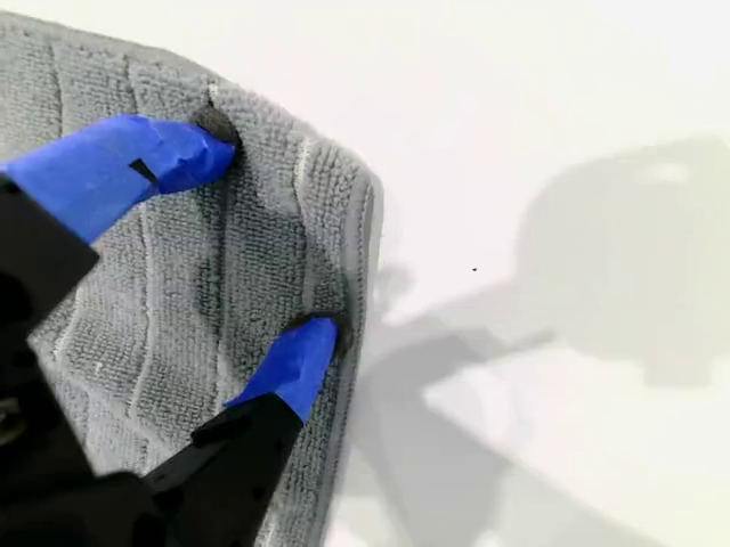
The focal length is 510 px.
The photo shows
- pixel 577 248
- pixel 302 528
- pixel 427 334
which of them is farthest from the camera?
pixel 302 528

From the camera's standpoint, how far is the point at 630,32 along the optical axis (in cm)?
10.1

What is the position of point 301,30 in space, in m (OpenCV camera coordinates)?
(-0.016, -0.057, 0.121)

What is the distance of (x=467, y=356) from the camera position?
13.8 centimetres

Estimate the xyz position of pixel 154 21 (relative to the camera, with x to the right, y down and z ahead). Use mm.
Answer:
(-55, -65, 133)

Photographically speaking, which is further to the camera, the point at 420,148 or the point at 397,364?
the point at 397,364

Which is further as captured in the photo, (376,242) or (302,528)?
(302,528)

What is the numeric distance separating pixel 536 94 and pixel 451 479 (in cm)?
11.0

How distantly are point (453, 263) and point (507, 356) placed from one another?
2.8 centimetres

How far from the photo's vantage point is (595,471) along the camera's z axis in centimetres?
13.8

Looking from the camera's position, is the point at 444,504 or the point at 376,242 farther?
the point at 444,504

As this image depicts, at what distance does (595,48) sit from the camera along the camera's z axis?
10.3 cm

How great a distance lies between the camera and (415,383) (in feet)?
0.479

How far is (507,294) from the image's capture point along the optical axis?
0.128 m

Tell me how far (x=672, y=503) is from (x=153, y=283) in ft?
0.516

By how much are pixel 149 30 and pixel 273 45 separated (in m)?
0.036

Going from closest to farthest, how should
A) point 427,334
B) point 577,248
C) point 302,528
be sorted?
point 577,248 < point 427,334 < point 302,528

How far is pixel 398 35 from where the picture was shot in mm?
114

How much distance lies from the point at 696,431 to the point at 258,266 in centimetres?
11.9

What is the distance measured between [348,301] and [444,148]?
4.8cm

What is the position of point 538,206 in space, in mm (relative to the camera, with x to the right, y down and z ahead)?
(39, -15, 118)

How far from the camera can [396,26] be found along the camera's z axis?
0.373 feet

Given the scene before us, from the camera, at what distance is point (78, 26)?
140 mm
